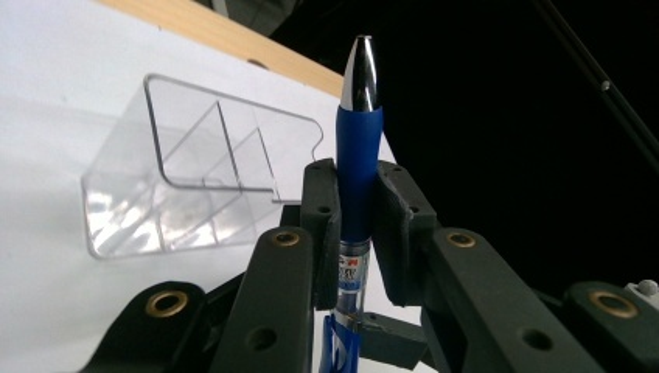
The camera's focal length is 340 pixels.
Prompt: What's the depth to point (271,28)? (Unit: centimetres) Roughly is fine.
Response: 178

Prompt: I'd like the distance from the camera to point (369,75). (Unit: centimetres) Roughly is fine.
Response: 9

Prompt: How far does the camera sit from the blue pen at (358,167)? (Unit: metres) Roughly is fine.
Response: 0.10

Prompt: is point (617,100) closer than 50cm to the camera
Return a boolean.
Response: False

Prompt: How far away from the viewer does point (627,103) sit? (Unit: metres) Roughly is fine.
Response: 0.84

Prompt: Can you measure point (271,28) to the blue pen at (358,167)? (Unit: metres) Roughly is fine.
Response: 1.91

